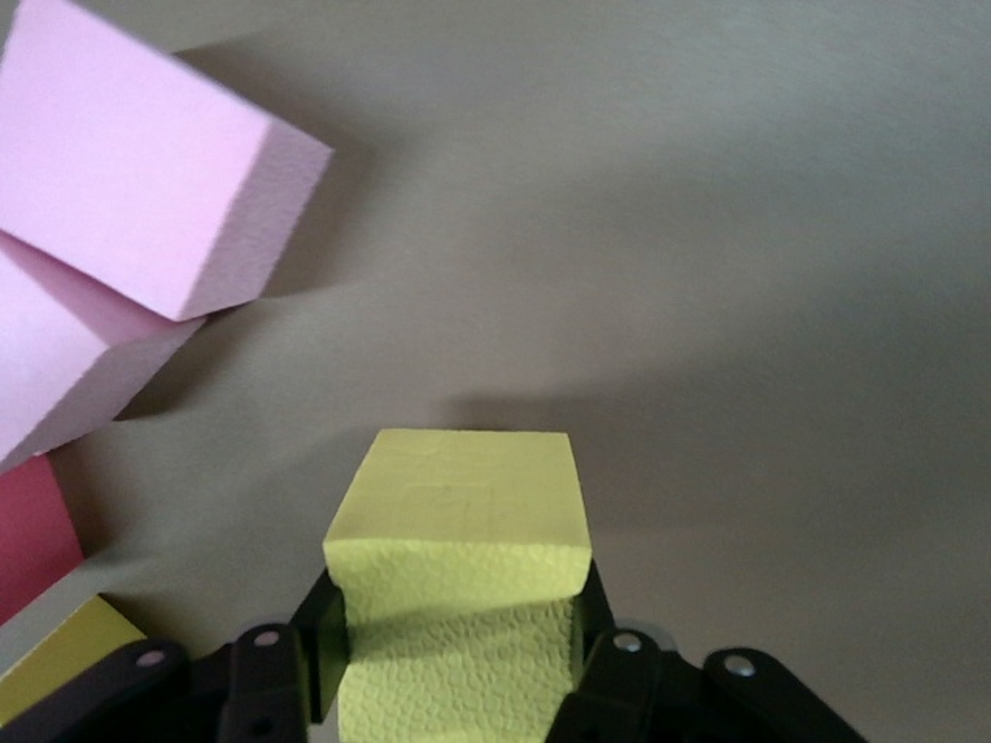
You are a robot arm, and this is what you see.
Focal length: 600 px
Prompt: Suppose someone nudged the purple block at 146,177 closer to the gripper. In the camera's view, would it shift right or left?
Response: right

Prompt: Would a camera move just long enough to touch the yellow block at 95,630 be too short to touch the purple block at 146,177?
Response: no

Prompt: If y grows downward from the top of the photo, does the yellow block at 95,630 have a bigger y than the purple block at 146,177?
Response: yes

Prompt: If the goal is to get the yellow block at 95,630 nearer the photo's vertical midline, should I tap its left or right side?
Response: left

